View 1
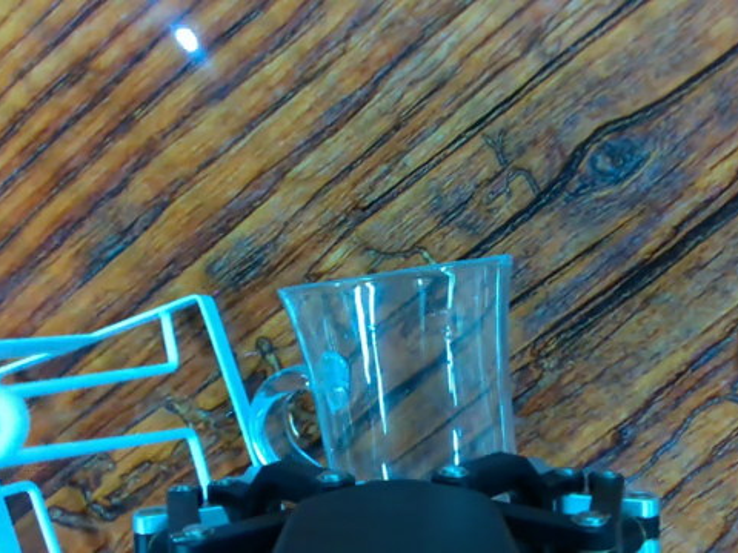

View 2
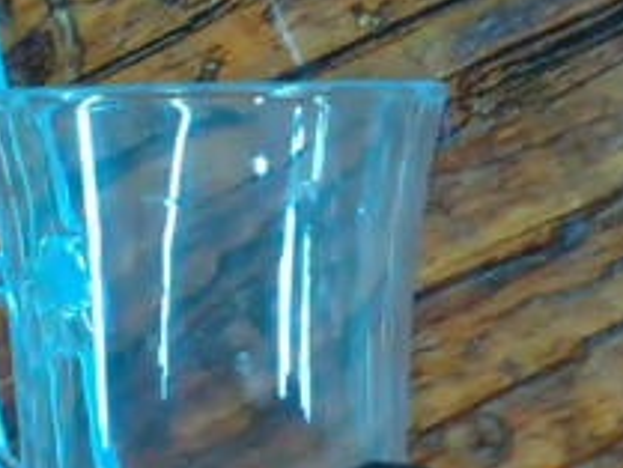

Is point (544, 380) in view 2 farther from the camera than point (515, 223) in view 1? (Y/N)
Y

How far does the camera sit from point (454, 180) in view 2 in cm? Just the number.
39.0

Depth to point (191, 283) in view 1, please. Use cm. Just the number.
32.9

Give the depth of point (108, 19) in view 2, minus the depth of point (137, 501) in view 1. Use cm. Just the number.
6.8

